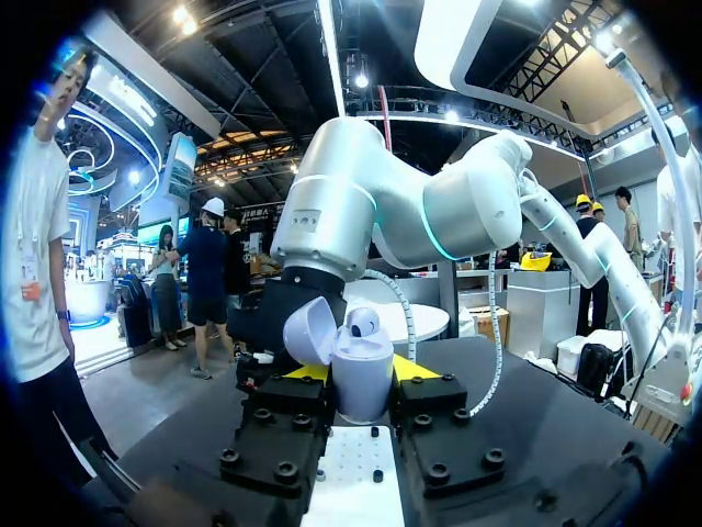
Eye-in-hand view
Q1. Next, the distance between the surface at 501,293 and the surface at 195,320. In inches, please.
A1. 117.0

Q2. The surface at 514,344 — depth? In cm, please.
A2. 192.5

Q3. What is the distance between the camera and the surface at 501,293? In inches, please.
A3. 89.0

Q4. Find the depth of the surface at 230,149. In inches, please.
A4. 181.9

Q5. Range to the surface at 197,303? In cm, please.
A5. 138.7

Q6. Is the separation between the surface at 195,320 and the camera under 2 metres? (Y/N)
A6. Y

